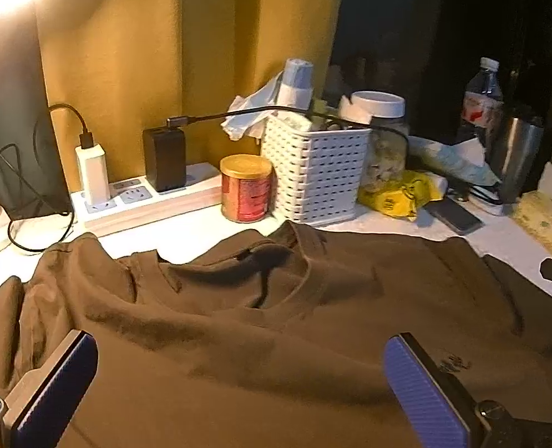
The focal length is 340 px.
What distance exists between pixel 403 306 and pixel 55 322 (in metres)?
0.29

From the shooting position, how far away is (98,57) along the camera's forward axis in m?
0.28

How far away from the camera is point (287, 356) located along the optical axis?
221 millimetres

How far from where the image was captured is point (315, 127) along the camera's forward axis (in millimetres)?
333

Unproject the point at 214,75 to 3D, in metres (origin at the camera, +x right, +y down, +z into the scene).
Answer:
(-0.071, -0.181, 0.382)

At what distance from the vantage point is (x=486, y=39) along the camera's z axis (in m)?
0.73

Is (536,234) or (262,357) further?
(536,234)

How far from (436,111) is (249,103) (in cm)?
62.5

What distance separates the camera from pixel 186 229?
36.2 centimetres

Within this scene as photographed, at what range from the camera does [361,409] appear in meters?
0.21

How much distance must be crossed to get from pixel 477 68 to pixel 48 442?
3.597ft

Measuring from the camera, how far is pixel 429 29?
779mm

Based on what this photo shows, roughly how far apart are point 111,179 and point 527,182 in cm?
64.8

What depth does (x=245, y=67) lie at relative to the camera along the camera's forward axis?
0.39 metres

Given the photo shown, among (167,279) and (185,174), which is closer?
(167,279)

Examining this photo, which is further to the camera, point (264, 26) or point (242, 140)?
point (242, 140)

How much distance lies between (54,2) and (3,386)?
0.34 meters

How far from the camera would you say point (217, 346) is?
224 mm

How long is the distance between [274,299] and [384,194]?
216 millimetres

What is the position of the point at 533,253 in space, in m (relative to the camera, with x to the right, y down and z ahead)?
(0.375, 0.037, 0.387)

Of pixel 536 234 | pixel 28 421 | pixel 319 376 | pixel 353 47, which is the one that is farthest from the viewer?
pixel 353 47

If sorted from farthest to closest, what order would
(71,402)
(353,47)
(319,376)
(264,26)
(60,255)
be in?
1. (353,47)
2. (264,26)
3. (60,255)
4. (319,376)
5. (71,402)

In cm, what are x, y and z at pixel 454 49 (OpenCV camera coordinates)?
(52.4, -50.2, 79.1)
